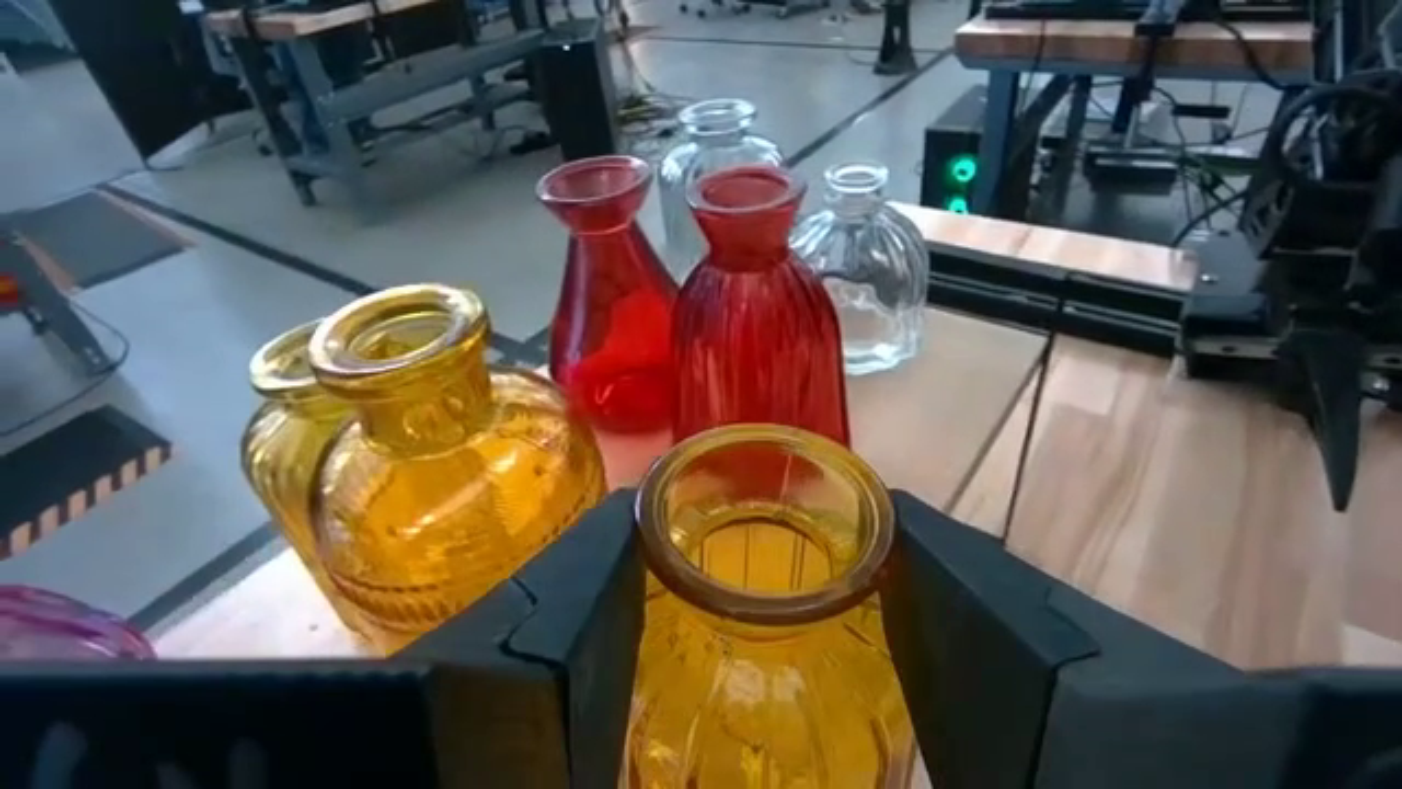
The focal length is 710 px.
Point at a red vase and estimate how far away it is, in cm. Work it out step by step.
Position in the image: (610, 329)
Endpoints: (600, 159), (620, 430)
Span in the image = √((620 − 600)² + (430 − 159)²) = 272 px
True span ≈ 10.4 cm
Depth = focal length × true span / span in the image = 710 × 10.4 / 272 = 27.1 cm
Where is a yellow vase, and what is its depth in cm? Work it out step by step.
Position in the image: (461, 463)
Endpoints: (314, 518), (528, 372)
Span in the image = √((528 − 314)² + (518 − 372)²) = 259 px
True span ≈ 5.2 cm
Depth = focal length × true span / span in the image = 710 × 5.2 / 259 = 14.3 cm
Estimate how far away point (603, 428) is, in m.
0.290
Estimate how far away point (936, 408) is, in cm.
29.3
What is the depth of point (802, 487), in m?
0.111
